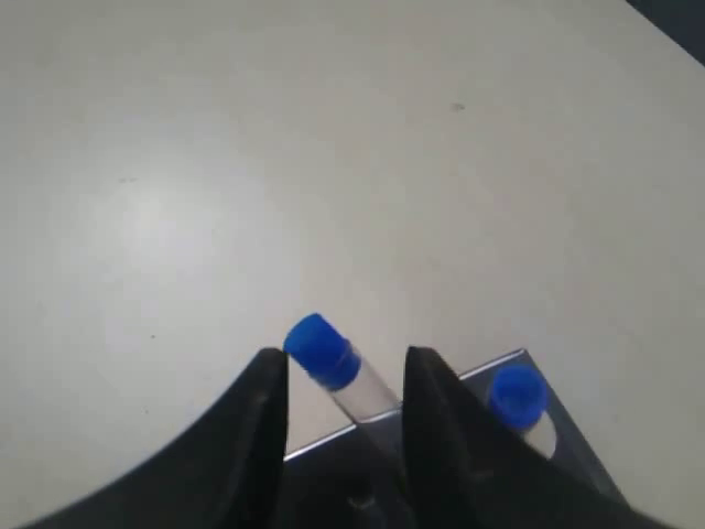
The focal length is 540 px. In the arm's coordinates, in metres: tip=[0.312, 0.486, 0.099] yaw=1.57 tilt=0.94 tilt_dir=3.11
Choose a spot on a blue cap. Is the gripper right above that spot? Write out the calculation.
Blue cap: pixel (316, 346)
Where the gripper would land: (341, 426)
Offset right in the picture ≈ -0.007 m
Offset up in the picture ≈ 0.003 m
Picture right, in the arm's axes = (cos(yaw), sin(yaw)) = (cos(1.57), sin(1.57)) = (0.001, 1.000)
Picture up, in the arm's axes = (-sin(yaw), cos(yaw)) = (-1.000, 0.001)
Move = offset right * picture right + offset up * picture up = -0.007 * (0.001, 1.000) + 0.003 * (-1.000, 0.001) = (-0.003, -0.007) m
Target = tip + move = (0.312, 0.486) + (-0.003, -0.007) = (0.309, 0.479) m
Distance to move = sqrt((-0.003)^2 + (-0.007)^2) = 0.008 m
Lined up (within 0.02 m)? 0.008 < 0.02, so yes
